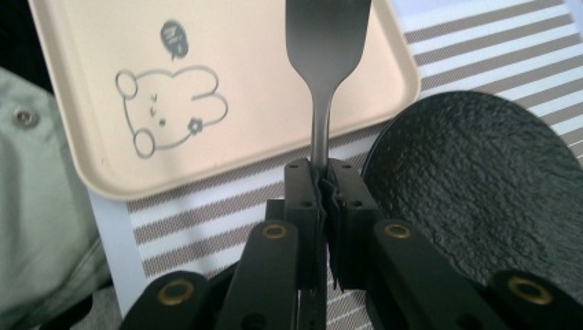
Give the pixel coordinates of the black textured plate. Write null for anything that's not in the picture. (x=481, y=186)
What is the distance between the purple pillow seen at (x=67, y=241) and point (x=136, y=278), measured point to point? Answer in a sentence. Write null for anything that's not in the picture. null
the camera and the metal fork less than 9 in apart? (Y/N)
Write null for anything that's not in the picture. Y
